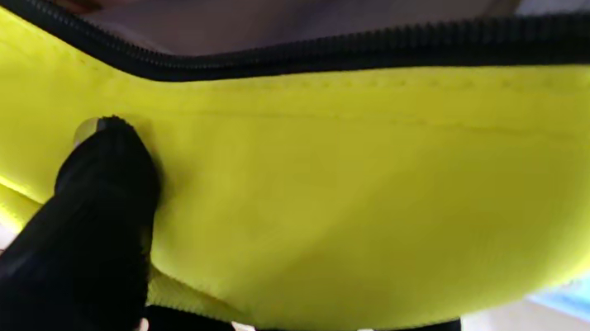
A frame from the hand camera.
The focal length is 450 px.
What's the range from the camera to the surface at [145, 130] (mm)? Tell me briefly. The surface at [145, 130] appears at a camera distance of 104 millimetres.
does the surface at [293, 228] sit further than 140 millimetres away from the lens Nope.
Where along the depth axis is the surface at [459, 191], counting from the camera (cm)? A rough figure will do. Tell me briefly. The surface at [459, 191] is at a depth of 9 centimetres.
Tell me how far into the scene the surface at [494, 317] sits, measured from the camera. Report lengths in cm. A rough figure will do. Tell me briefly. Looking through the camera, the surface at [494, 317] is about 57 centimetres away.
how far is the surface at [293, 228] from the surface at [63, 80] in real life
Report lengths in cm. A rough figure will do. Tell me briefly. The 3D distance between the surface at [63, 80] and the surface at [293, 228] comes to 7 centimetres.
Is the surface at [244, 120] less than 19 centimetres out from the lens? Yep.
